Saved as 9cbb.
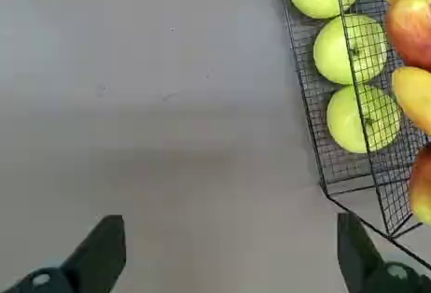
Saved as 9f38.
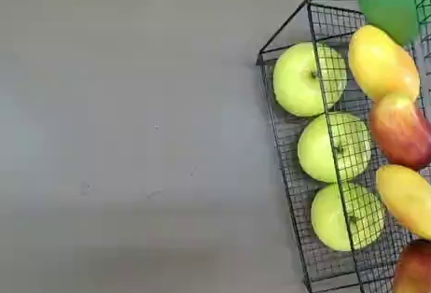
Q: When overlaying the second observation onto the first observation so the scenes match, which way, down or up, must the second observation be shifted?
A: up
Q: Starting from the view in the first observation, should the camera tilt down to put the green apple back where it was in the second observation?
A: no
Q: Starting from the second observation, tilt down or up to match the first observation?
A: down
